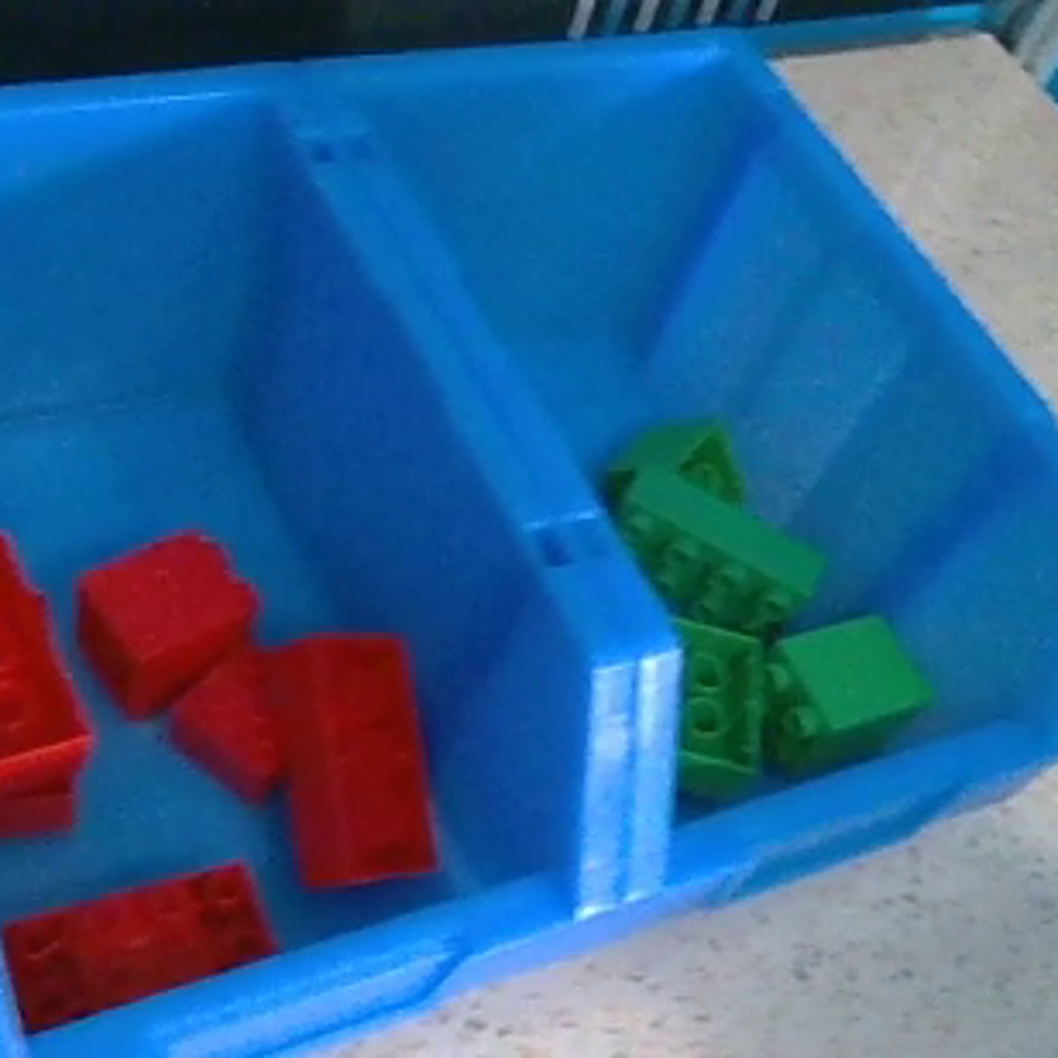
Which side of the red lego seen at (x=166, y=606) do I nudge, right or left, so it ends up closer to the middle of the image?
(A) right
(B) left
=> (B) left
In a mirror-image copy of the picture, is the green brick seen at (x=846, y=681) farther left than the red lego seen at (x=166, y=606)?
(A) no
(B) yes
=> (B) yes
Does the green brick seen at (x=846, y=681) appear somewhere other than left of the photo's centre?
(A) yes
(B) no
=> (A) yes
